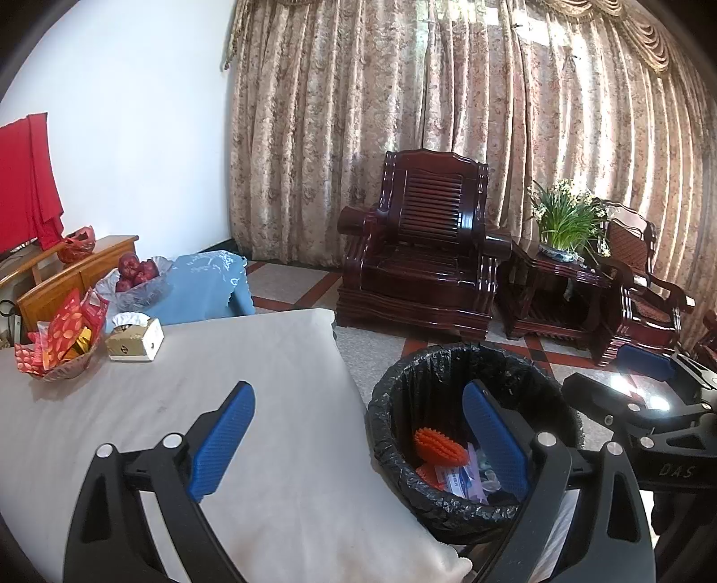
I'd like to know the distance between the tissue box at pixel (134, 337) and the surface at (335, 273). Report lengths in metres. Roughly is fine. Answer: 1.8 meters
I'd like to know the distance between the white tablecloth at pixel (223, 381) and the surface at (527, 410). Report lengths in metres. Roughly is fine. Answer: 0.5 meters
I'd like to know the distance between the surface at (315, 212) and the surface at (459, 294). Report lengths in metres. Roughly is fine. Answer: 1.4 meters
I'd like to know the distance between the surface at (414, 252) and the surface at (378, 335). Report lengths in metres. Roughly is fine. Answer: 0.6 meters
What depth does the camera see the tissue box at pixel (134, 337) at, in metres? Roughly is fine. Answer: 0.4 meters
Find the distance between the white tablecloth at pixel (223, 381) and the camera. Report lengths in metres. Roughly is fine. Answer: 0.4 meters
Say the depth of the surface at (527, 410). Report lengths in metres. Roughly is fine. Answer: 0.4 meters
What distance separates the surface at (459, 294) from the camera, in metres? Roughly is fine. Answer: 1.2 meters
